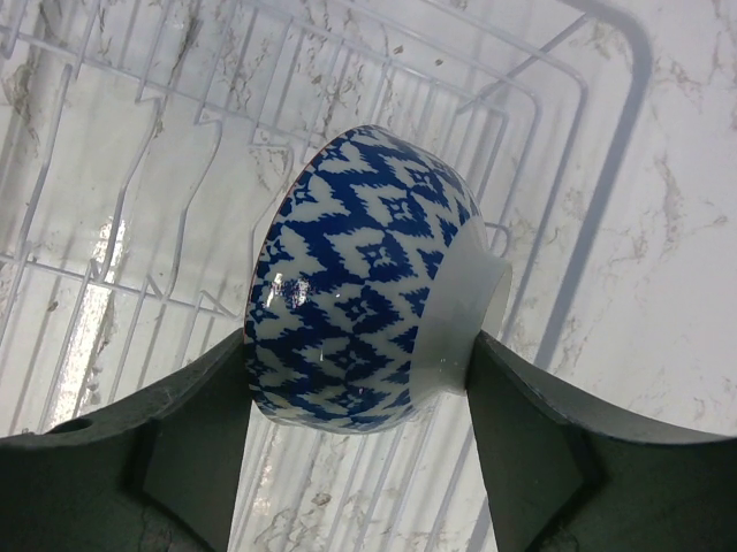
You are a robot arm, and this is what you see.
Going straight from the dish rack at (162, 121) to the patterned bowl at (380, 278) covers 20.7cm.
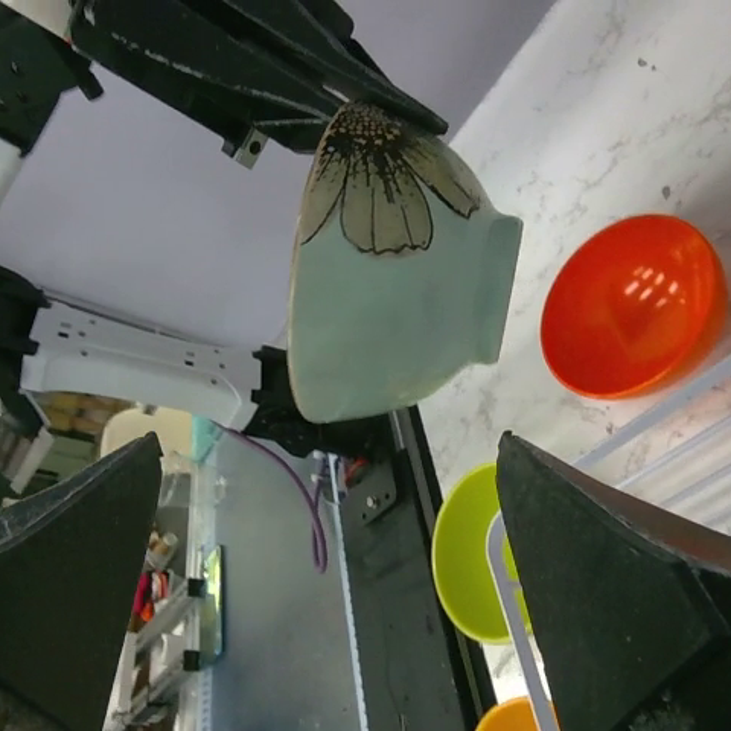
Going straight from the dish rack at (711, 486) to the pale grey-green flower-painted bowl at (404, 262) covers 25.6cm.
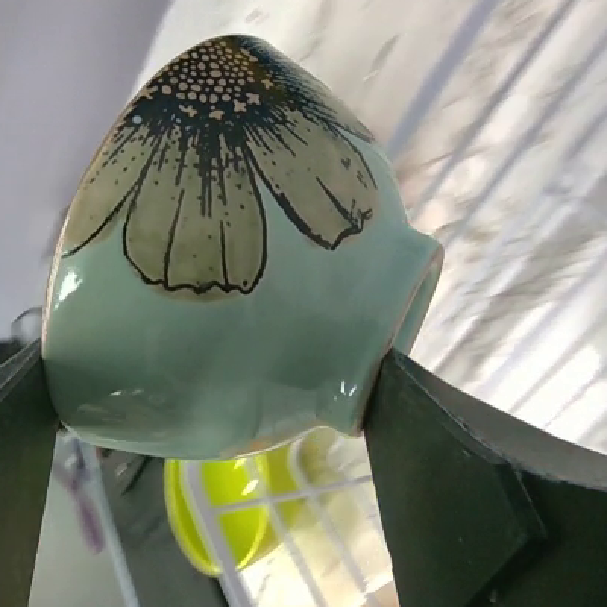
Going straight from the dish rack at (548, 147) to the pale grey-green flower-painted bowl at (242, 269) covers 24.7cm.
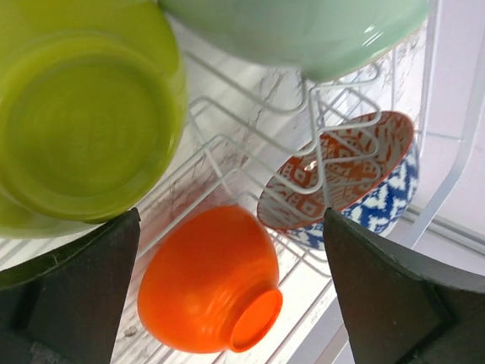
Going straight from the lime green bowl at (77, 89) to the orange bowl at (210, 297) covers 14.7cm.
